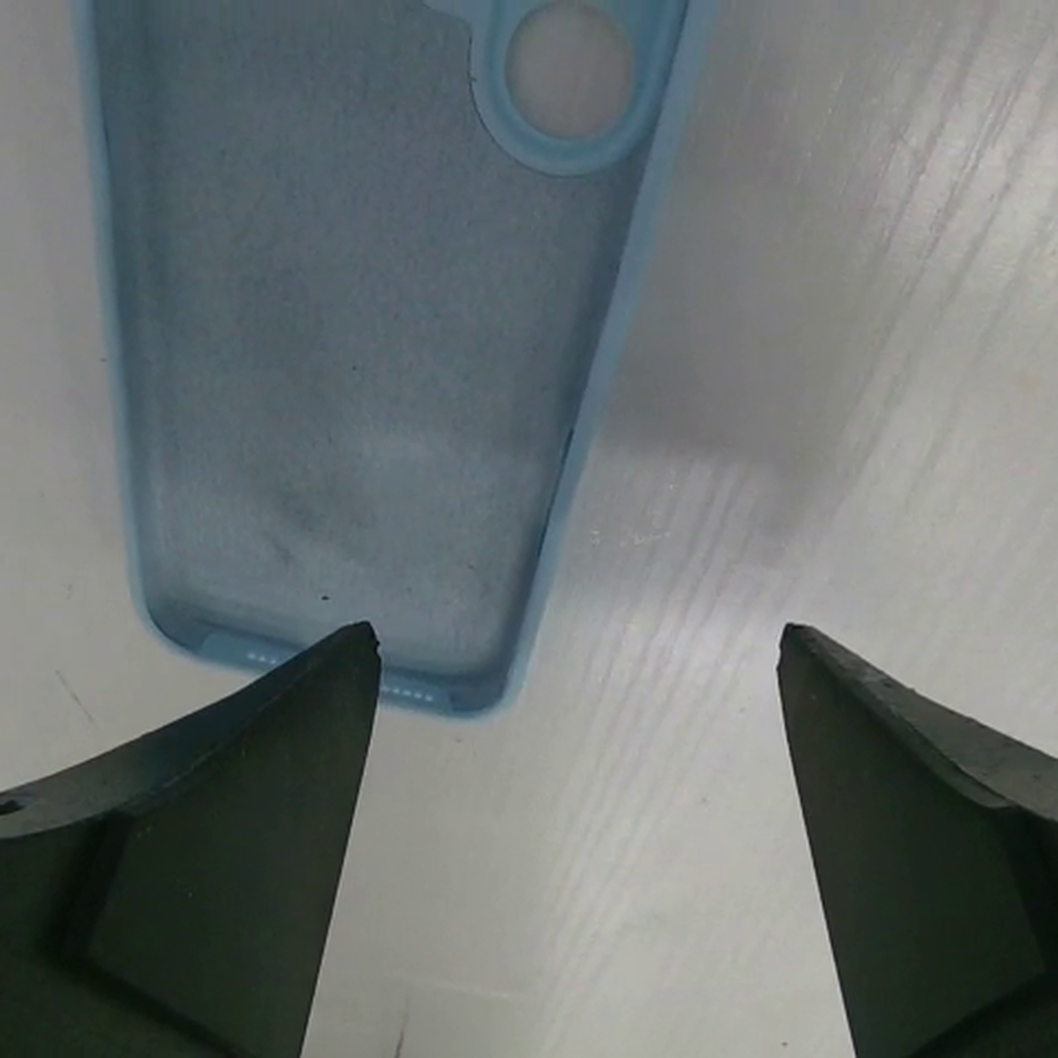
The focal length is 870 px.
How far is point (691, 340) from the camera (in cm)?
13.6
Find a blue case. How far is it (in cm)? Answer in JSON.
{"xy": [369, 281], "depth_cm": 13.2}
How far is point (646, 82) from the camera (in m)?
0.112
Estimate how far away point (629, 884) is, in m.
0.228
